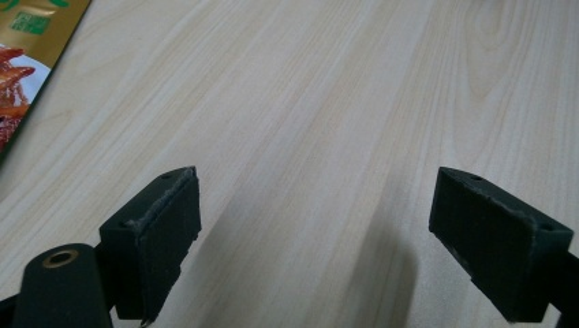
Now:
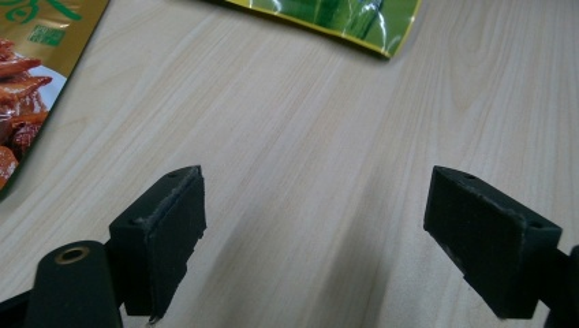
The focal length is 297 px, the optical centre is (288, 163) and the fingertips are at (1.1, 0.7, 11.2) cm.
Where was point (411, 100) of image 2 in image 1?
[424, 87]
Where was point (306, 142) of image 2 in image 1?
[309, 135]
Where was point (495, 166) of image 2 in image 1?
[518, 158]
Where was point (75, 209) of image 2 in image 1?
[58, 210]
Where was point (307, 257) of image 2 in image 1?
[310, 262]
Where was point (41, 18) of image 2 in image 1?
[25, 5]
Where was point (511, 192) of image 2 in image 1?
[537, 187]
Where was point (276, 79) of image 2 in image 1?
[276, 67]
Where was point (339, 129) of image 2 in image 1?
[345, 120]
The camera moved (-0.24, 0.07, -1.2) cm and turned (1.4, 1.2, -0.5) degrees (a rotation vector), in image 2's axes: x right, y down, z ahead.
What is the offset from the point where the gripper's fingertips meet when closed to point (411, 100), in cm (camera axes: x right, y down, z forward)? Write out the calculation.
Same point in image 1: (424, 87)
Lens distortion: small
With the camera's turn undone = (424, 87) rotated by (-1.4, -1.2, 0.5) degrees = (416, 96)
Disparity in x = 416 - 411 = 5 px, too small to triangulate
Estimated depth ≈ 16.2 cm
Right of the camera = (x - centre x) * depth / focal length = (411 - 288) * 16.2 / 297 = 6.7 cm
Down from the camera = (y - centre y) * depth / focal length = (100 - 163) * 16.2 / 297 = -3.4 cm
From the fingertips = (right, down, depth) - fingertips = (6.7, -3.4, 16.2) - (1.1, 0.7, 11.2) = (5.6, -4.1, 5.0) cm
If I closed now, would that point be between the fingertips? no
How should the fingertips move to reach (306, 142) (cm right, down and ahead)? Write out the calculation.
Same point in image 1: (309, 135)
Lens distortion: small
With the camera's turn undone = (309, 135) rotated by (-1.4, -1.2, 0.5) degrees = (303, 142)
Disparity in x = 303 - 306 = -3 px, too small to triangulate
Estimated depth ≈ 14.5 cm
Right of the camera = (x - centre x) * depth / focal length = (306 - 288) * 14.5 / 297 = 0.9 cm
Down from the camera = (y - centre y) * depth / focal length = (142 - 163) * 14.5 / 297 = -1.0 cm
From the fingertips = (right, down, depth) - fingertips = (0.9, -1.0, 14.5) - (1.1, 0.7, 11.2) = (-0.2, -1.7, 3.3) cm
If I closed now, would that point be between the fingertips? no
